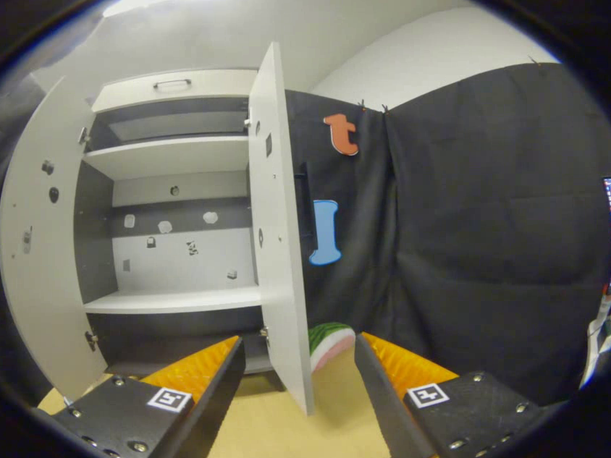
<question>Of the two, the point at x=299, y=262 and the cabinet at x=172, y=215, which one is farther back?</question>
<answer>The cabinet at x=172, y=215</answer>
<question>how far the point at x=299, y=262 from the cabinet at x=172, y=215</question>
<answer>60.4 centimetres</answer>
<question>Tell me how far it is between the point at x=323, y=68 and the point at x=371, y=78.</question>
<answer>79.6 centimetres</answer>
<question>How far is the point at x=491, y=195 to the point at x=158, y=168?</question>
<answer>124.7 centimetres</answer>
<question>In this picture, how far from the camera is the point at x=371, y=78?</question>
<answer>138.1 centimetres</answer>
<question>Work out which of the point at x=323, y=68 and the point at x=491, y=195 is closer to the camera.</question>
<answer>The point at x=491, y=195</answer>
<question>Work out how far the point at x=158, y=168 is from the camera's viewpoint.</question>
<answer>60.7 centimetres</answer>
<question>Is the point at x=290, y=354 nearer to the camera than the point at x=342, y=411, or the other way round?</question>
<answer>The point at x=290, y=354</answer>
